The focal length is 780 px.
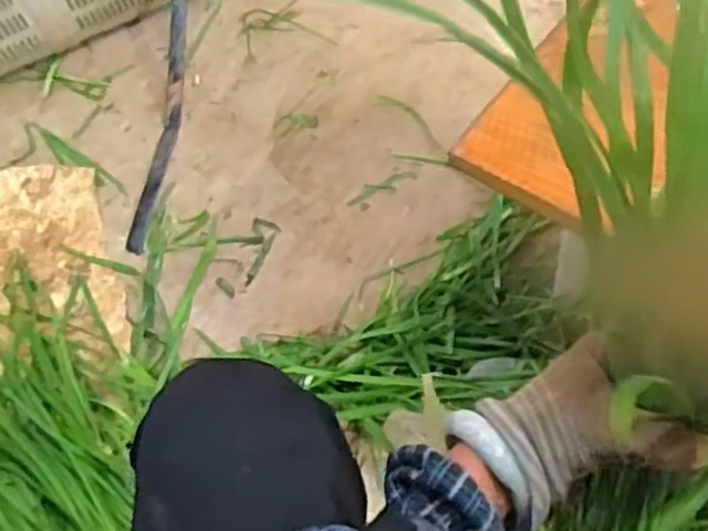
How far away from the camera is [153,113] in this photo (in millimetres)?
1120

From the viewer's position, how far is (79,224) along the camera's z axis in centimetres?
104.1

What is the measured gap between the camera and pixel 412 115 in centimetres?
108.8

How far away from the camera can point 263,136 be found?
3.621 feet

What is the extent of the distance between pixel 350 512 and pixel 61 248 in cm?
70.9

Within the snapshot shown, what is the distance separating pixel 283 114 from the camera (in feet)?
3.67

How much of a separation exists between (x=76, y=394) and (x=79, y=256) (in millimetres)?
198

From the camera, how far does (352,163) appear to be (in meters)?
1.05

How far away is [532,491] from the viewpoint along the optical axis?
389 mm

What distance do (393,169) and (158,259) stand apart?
325 millimetres

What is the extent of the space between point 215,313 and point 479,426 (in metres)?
0.60

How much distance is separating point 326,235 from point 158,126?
0.30m

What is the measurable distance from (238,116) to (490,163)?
54.7cm

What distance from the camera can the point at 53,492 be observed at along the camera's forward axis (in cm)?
82.3

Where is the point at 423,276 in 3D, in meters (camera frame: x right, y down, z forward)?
(0.088, 0.011, 0.958)

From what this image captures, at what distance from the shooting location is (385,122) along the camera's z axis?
1.09m

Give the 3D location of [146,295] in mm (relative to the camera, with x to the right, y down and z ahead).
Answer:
(-252, 35, 982)

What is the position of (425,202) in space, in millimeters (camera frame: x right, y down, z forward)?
(96, -84, 1012)
